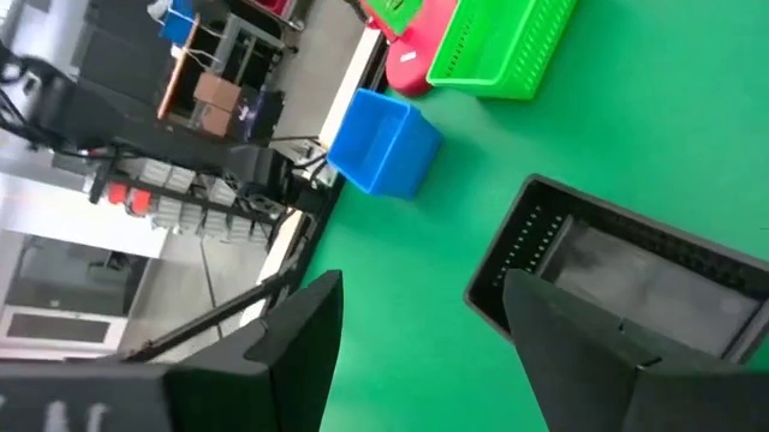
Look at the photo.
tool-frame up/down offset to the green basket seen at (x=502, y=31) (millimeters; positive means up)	100
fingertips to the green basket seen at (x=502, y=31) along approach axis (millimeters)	388
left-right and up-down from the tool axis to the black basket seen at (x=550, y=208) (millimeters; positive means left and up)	(-117, -43)
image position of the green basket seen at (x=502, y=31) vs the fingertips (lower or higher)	higher
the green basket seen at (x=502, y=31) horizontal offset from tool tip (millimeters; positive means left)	-120
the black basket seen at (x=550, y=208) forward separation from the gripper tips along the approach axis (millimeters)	191
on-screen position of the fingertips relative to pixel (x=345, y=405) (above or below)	above
